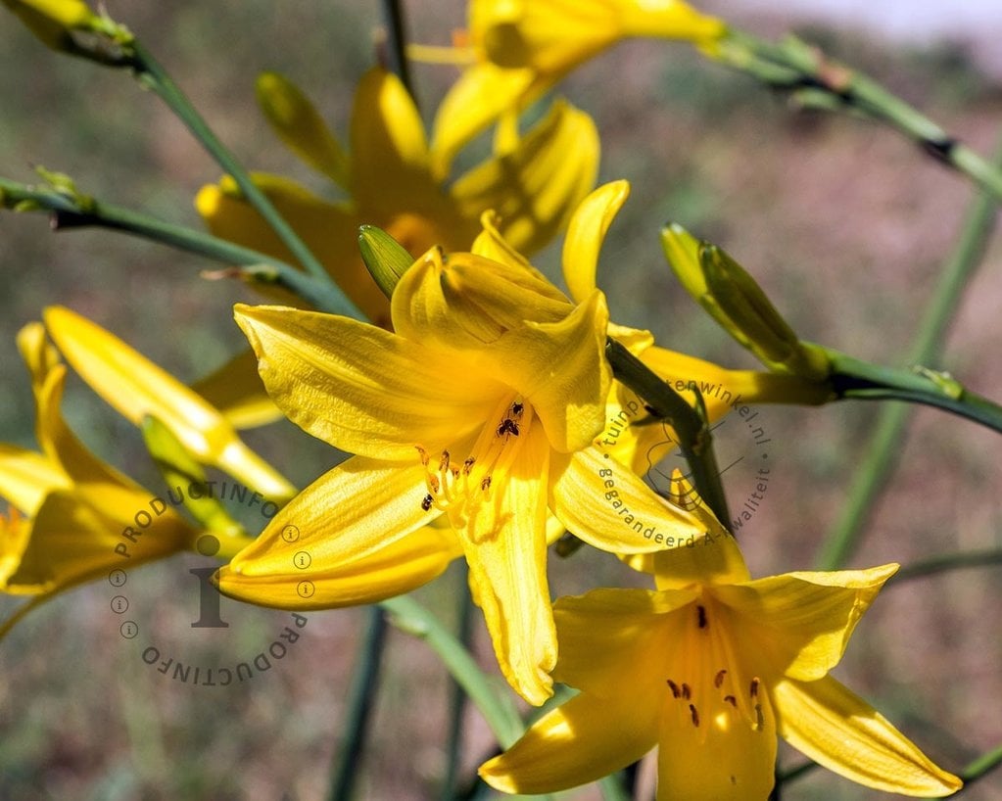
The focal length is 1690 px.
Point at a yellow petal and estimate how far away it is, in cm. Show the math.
Location: (517, 570)
Edge pixels: (519, 438), (529, 702)
Apparent size = sqrt((529 - 519)^2 + (702 - 438)^2) = 264 px
True size ≈ 4.8 cm
Depth = focal length * true size / apparent size = 1690 * 4.8 / 264 = 30.7 cm
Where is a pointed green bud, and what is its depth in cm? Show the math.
Location: (739, 306)
Edge pixels: (661, 231), (824, 377)
Apparent size = sqrt((824 - 661)^2 + (377 - 231)^2) = 219 px
True size ≈ 4.2 cm
Depth = focal length * true size / apparent size = 1690 * 4.2 / 219 = 32.4 cm
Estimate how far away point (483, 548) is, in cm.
31.5
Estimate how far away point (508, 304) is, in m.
0.297
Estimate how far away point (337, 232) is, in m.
0.426
